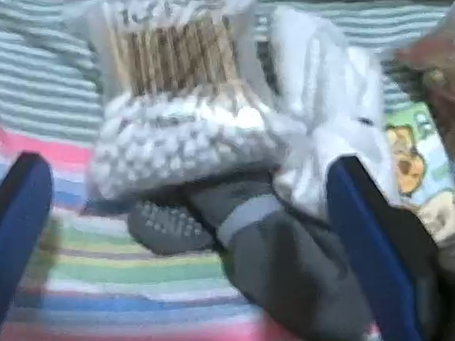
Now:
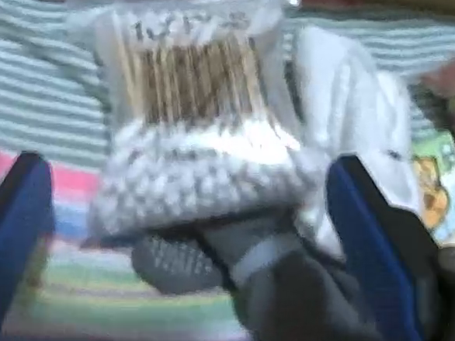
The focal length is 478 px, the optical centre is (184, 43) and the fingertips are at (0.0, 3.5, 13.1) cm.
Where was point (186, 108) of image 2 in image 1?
[168, 81]
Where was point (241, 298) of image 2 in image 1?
[228, 258]
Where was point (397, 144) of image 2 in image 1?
[367, 111]
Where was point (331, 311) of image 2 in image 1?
[312, 268]
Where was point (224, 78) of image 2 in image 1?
[201, 54]
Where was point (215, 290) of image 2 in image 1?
[205, 251]
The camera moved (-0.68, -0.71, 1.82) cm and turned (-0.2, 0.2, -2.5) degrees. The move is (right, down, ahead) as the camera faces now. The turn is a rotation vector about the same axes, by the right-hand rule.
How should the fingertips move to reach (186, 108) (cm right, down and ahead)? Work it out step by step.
Match in image 1: (168, 81)
Lens distortion: small
Corrected for the turn = (168, 81) rotated by (0.2, -0.2, 2.5) degrees = (165, 79)
Disparity in y = 79 - 108 = -29 px
Pixels from centre = 79 - 43 = 36 px
Depth = (focal length * move down - pixels from centre * move ahead) / disparity = (478 * (-0.71) - 36 * 1.82) / (-29) = (-339.38 - 65.52) / (-29) = -404.9 / (-29) = 14.0 cm
Right of the camera = (x - centre x) * depth / focal length = (186 - 184) * 14.0 / 478 = 0.1 cm
Down from the camera = (y - centre y) * depth / focal length = (108 - 43) * 14.0 / 478 = 1.9 cm
From the fingertips = (right, down, depth) - fingertips = (0.1, 1.9, 14.0) - (0.0, 3.5, 13.1) = (0.1, -1.6, 0.9) cm
Between the fingers? maybe
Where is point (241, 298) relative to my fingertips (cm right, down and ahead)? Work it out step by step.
Match in image 1: (228, 258)
Lens distortion: too large to triangulate
Depth ~ 13.8 cm
Right of the camera ~ 1.8 cm
Down from the camera ~ 8.3 cm
From the fingertips = (right, down, depth) - fingertips = (1.8, 8.3, 13.8) - (0.0, 3.5, 13.1) = (1.8, 4.8, 0.7) cm
Between the fingers? no
